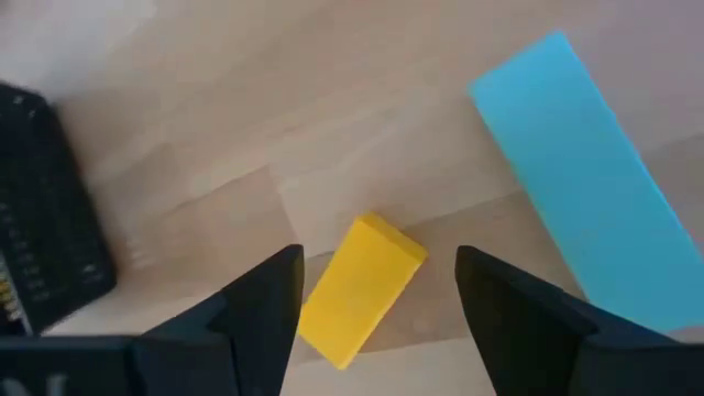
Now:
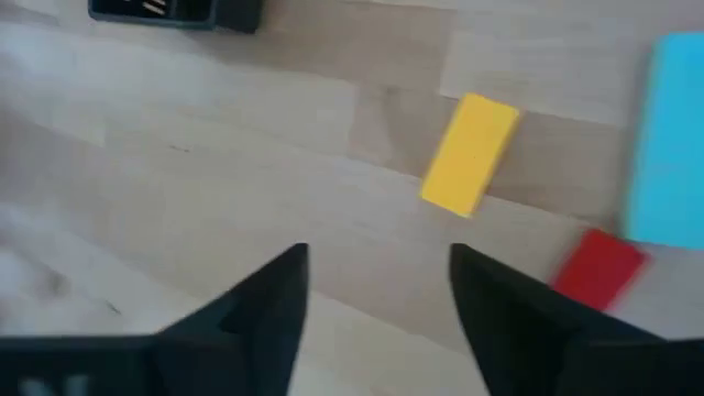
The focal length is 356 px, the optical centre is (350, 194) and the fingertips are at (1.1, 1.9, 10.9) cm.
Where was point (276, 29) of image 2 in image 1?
[135, 266]
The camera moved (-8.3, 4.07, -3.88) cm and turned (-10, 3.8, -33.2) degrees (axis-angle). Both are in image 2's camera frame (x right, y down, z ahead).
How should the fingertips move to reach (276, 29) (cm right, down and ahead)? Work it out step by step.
Match in image 1: (135, 266)
Lens distortion: small
Without the rotation = (135, 266) rotated by (10, -3.8, 33.2) degrees = (113, 65)
Shift in x = 113 - 276 = -163 px
Pixels from centre = 113 - 350 = -237 px
Depth = (focal length * move right - pixels from centre * move ahead) / shift = (356 * (-8.3) - (-237) * (-3.88)) / (-163) = (-2954.8 - 919.56) / (-163) = -3874.36 / (-163) = 23.8 cm
Right of the camera = (x - centre x) * depth / focal length = (276 - 350) * 23.8 / 356 = -4.9 cm
Down from the camera = (y - centre y) * depth / focal length = (29 - 194) * 23.8 / 356 = -11.0 cm
From the fingertips = (right, down, depth) - fingertips = (-4.9, -11.0, 23.8) - (1.1, 1.9, 10.9) = (-6.0, -12.9, 12.9) cm
Between the fingers? no
